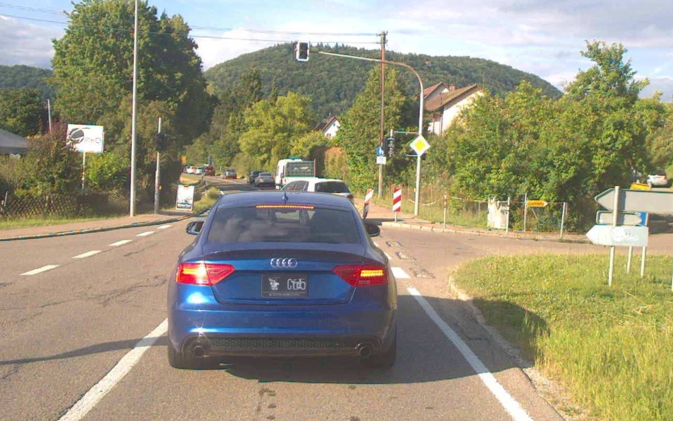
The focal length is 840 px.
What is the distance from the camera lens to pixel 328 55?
32282mm

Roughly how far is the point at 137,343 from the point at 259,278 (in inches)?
86.2

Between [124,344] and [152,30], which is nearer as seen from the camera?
[124,344]

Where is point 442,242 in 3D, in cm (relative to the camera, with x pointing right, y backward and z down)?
(279, -2219, 79)

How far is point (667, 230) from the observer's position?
31688 mm

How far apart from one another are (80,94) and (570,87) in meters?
36.9

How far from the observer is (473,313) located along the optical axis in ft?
32.5

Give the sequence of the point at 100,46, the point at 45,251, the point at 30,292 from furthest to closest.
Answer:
the point at 100,46
the point at 45,251
the point at 30,292

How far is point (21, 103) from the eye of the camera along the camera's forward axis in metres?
49.9

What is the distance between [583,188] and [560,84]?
3925mm

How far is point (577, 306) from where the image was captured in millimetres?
10041

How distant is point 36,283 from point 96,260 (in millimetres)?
3565

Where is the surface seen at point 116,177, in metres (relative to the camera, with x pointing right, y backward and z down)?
(-10.59, -40.87, -1.54)

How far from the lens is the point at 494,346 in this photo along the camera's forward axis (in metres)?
7.90

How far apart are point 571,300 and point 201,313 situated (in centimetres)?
592

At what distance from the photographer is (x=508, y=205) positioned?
96.7 feet

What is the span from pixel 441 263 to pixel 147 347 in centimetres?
919

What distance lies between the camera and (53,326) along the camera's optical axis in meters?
8.82

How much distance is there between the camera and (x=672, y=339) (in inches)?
292

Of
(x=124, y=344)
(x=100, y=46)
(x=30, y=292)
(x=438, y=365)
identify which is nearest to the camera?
(x=438, y=365)

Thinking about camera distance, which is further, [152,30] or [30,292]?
[152,30]

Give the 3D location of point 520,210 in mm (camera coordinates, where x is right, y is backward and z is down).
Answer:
(6373, -29185, 6)
